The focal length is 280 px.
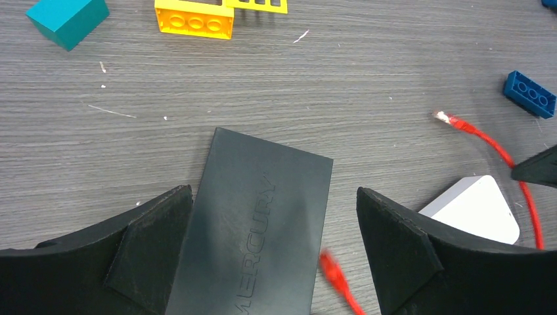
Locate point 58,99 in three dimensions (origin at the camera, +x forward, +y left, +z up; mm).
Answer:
(219, 172, 47)

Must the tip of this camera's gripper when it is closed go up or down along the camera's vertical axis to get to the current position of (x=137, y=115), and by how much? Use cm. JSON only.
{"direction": "up", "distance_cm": 5.4}

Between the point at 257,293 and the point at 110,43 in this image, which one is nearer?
the point at 257,293

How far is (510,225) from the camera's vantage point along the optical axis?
26.4 centimetres

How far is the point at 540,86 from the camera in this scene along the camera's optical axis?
0.34m

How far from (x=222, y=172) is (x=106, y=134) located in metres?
0.10

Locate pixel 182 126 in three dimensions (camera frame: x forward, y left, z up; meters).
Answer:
(0.238, 0.080, 0.027)

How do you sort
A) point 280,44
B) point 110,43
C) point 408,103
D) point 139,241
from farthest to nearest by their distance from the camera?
point 408,103 → point 280,44 → point 110,43 → point 139,241

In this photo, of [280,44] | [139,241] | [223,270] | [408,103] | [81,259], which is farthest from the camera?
[408,103]

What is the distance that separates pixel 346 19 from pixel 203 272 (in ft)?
0.95

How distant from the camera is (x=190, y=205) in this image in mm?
150

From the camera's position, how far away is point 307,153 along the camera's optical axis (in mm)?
231

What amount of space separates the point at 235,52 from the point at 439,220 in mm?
236

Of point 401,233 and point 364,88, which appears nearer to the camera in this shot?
point 401,233

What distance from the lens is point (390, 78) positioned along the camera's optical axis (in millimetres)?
305

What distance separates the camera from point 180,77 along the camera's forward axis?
0.25 m

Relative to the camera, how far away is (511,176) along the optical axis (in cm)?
28.7

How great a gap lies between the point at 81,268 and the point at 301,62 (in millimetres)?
258

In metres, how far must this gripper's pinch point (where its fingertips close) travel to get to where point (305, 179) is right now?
0.08

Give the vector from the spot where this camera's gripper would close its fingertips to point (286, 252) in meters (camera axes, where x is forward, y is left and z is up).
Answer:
(0.058, -0.008, -0.051)

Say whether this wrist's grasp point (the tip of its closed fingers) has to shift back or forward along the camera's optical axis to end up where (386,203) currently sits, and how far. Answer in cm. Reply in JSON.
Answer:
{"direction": "back", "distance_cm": 3.6}

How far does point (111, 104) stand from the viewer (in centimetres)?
22.8

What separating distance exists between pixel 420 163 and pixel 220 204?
20.4cm

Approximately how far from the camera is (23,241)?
0.19 metres

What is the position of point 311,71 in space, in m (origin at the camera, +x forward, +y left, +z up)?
(0.282, -0.033, 0.088)

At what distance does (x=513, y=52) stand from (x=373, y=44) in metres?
0.21
